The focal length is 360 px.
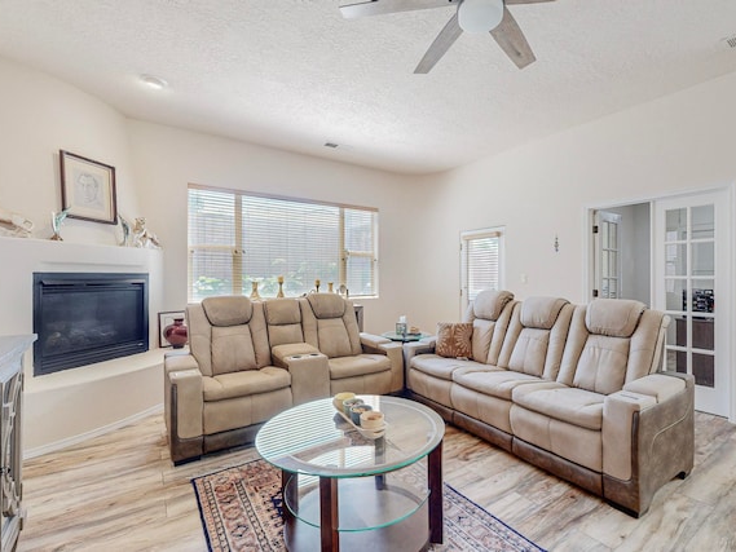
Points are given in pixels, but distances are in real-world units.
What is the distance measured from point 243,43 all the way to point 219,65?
384 mm

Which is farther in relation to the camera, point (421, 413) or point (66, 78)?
point (66, 78)

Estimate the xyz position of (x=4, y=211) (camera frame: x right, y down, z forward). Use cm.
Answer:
(-269, -48, 257)

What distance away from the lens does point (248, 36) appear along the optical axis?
251cm

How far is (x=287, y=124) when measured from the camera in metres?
3.98

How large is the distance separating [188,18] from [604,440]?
358 centimetres

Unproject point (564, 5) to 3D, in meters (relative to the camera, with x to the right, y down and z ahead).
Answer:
(1.22, -1.68, 2.31)

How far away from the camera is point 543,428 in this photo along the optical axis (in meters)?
2.33

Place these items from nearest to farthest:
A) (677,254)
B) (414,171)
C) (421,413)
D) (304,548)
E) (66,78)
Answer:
1. (304,548)
2. (421,413)
3. (66,78)
4. (677,254)
5. (414,171)

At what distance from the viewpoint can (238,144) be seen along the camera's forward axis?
14.7 ft

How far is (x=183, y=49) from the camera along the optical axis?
2617 millimetres

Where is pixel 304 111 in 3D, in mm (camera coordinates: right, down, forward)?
(-653, -1673, 3668)

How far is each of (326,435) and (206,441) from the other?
1.12 m

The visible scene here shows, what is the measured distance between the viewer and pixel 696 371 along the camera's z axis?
3.48m

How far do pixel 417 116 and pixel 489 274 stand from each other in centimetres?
251

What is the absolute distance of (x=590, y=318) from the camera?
280cm

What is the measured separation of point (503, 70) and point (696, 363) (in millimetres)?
3185

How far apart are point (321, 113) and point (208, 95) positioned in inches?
42.4

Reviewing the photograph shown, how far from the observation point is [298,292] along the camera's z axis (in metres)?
4.97

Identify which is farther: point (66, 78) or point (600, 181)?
point (600, 181)

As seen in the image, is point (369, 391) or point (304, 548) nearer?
point (304, 548)

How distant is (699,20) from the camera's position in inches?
98.0

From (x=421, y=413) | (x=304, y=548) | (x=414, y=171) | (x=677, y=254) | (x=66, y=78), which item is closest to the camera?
(x=304, y=548)
